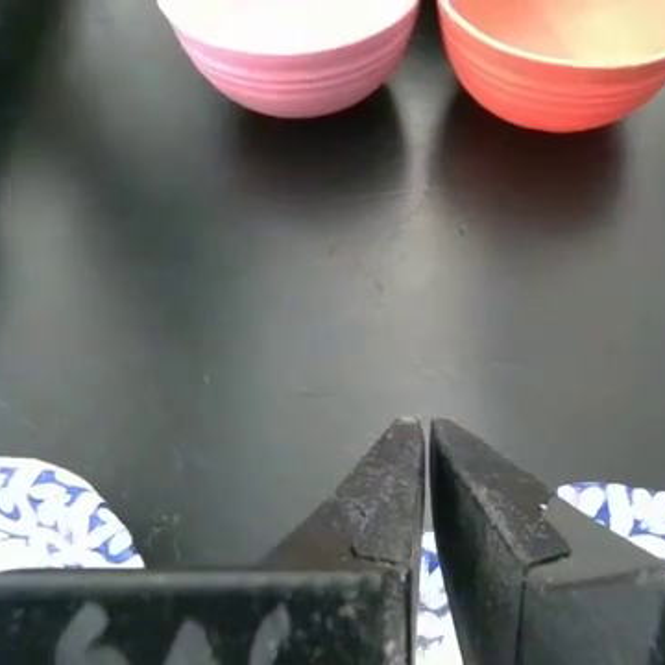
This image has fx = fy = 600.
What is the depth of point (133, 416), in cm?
27.7
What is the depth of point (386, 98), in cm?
38.4
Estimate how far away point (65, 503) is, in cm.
21.3
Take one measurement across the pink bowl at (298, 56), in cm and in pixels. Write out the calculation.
True span ~ 11.4 cm
Edges: (191, 59), (399, 59)
Apparent span = 399 - 191 = 208 px
